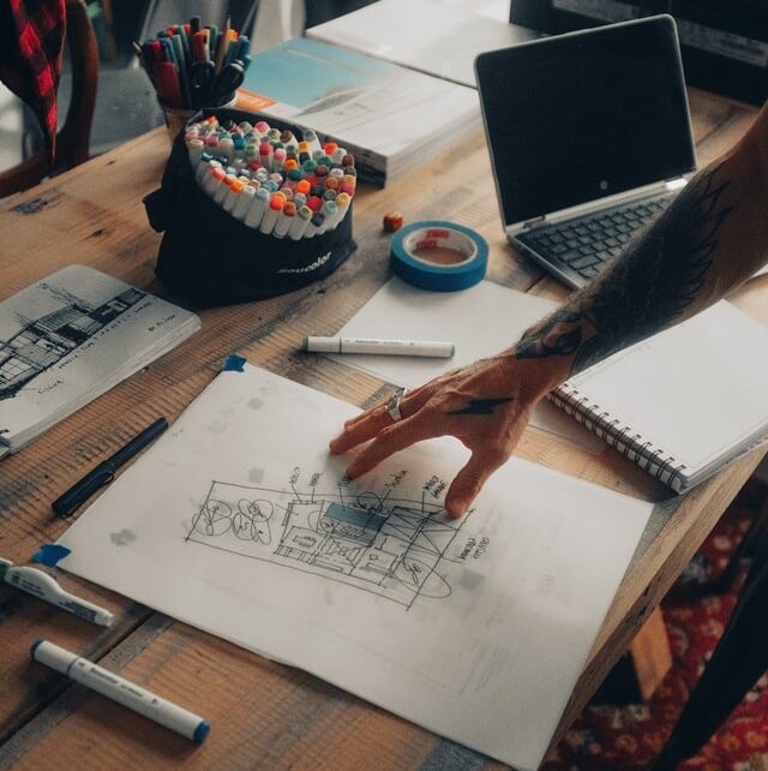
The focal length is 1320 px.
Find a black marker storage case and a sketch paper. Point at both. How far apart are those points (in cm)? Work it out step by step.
Black marker storage case: pixel (226, 240), depth ≈ 122.1 cm
Sketch paper: pixel (457, 326), depth ≈ 126.6 cm
Gap across the image ≈ 23.0 cm
Depth gap = 126.6 − 122.1 = 4.5 cm
Total distance = √(gap across the image² + depth gap²) = √(23.0² + 4.5²) = 23.4 cm
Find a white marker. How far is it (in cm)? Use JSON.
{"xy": [121, 691], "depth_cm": 93.7}
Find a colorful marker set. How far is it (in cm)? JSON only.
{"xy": [273, 177], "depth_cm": 123.5}
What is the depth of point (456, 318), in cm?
127.5
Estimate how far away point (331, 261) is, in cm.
130.8
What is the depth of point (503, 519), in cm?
106.7
